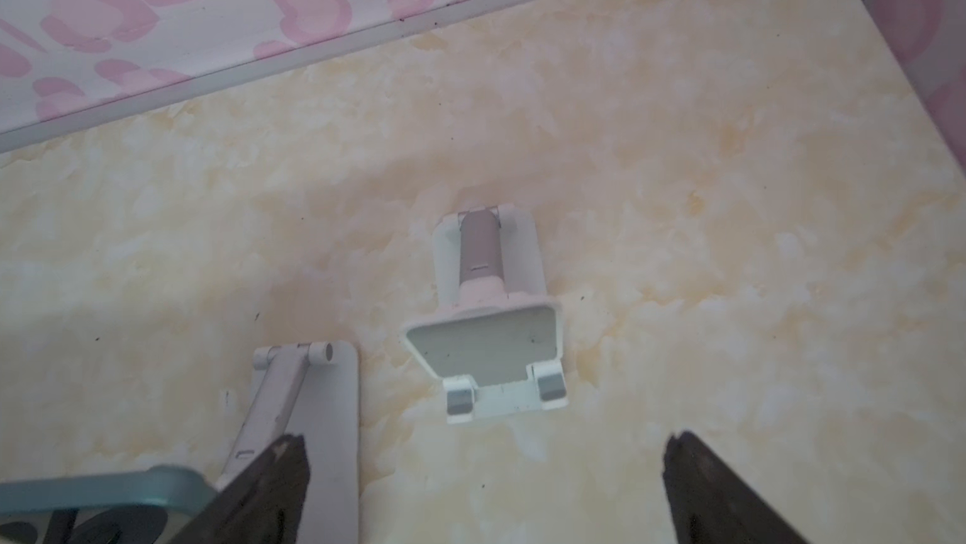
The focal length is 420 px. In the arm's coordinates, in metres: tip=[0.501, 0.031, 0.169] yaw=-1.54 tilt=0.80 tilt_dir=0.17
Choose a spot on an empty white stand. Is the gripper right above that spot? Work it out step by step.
Empty white stand: at (488, 354)
Going straight down, the gripper lands at: (515, 403)
Offset right in the image ~ -0.008 m
Offset up in the image ~ 0.023 m
Image right, in the arm's axes = (cos(yaw), sin(yaw)) = (cos(-1.54), sin(-1.54)) = (0.031, -1.000)
Image up, in the arm's axes = (-sin(yaw), cos(yaw)) = (1.000, 0.031)
Move = offset right * image right + offset up * image up = -0.008 * (0.031, -1.000) + 0.023 * (1.000, 0.031) = (0.023, 0.009) m
Goal = tip + move = (0.501, 0.031) + (0.023, 0.009) = (0.524, 0.040) m
Length of the move = sqrt(0.023**2 + 0.009**2) = 0.025 m
Lined up (within 0.02 m)? 0.025 >= 0.02, so no
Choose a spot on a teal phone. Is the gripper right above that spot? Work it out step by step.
Teal phone: at (77, 498)
Going straight down, the gripper lands at: (515, 403)
Offset right in the image ~ -0.113 m
Offset up in the image ~ -0.013 m
Image right, in the arm's axes = (cos(yaw), sin(yaw)) = (cos(-1.54), sin(-1.54)) = (0.031, -1.000)
Image up, in the arm's axes = (-sin(yaw), cos(yaw)) = (1.000, 0.031)
Move = offset right * image right + offset up * image up = -0.113 * (0.031, -1.000) + (-0.013) * (1.000, 0.031) = (-0.017, 0.113) m
Goal = tip + move = (0.501, 0.031) + (-0.017, 0.113) = (0.484, 0.144) m
Length of the move = sqrt((-0.017)**2 + 0.113**2) = 0.114 m
Lined up (within 0.02 m)? 0.114 >= 0.02, so no
